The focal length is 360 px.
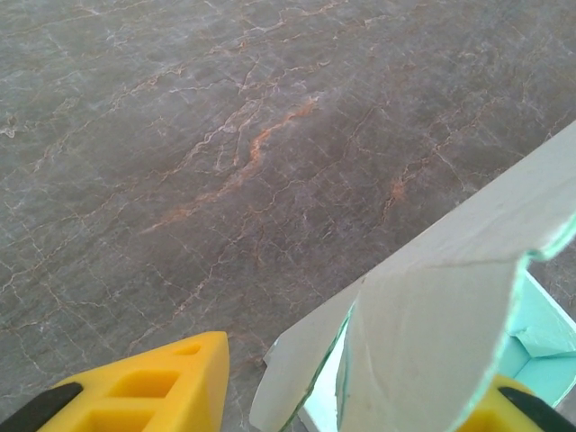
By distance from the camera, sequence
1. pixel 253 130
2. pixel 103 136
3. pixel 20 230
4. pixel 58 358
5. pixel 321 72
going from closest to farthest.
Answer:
pixel 58 358 < pixel 20 230 < pixel 103 136 < pixel 253 130 < pixel 321 72

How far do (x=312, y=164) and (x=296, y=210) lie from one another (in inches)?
1.70

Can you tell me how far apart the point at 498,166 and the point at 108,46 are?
0.35m

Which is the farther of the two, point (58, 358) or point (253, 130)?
point (253, 130)

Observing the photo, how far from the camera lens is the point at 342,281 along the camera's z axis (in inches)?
9.07

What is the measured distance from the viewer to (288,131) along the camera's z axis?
280 mm

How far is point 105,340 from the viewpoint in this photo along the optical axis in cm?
18.8

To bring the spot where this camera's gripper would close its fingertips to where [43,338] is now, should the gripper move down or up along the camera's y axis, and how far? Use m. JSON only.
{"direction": "down", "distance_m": 0.029}

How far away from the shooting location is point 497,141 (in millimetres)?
325

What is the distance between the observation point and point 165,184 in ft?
0.78

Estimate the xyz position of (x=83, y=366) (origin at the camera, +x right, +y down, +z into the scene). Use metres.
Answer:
(-0.103, 0.077, 0.180)

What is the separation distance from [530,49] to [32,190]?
1.703 feet

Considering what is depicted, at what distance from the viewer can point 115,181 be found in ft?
0.76

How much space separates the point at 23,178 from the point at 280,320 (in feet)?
0.60

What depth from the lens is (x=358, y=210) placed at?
259mm

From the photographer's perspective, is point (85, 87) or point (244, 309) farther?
point (85, 87)

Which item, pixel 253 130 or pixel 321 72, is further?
pixel 321 72

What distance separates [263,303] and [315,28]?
0.28 metres

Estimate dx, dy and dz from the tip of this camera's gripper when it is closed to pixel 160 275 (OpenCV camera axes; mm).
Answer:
(-74, 0, 116)

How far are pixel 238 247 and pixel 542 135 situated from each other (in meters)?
0.32

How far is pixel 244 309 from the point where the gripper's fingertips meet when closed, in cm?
12.1

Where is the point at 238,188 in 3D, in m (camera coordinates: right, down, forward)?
(-0.032, -0.020, 0.247)

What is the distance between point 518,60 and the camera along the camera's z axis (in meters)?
0.40

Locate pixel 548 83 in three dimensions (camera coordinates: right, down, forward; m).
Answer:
(0.293, -0.148, 0.388)

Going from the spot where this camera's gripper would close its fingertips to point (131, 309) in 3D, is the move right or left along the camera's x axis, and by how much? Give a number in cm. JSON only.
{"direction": "left", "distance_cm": 8.6}

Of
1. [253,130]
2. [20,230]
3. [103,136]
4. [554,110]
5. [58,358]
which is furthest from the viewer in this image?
[554,110]

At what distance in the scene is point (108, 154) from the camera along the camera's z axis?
239 mm
